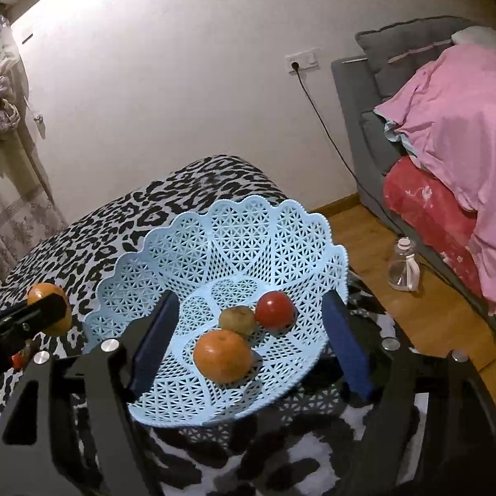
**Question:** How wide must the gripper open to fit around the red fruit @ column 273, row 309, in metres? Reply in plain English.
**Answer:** Edge to edge, the red fruit @ column 273, row 309 spans 0.029 m.

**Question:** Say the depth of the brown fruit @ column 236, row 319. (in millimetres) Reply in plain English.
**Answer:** The distance from the camera to the brown fruit @ column 236, row 319 is 180 mm.

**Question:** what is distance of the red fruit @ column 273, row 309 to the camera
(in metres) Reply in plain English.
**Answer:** The red fruit @ column 273, row 309 lies at roughly 0.178 m from the camera.

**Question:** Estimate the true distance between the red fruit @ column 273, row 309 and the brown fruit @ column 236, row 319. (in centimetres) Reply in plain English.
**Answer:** A straight line from the red fruit @ column 273, row 309 to the brown fruit @ column 236, row 319 would be 2.8 cm long.

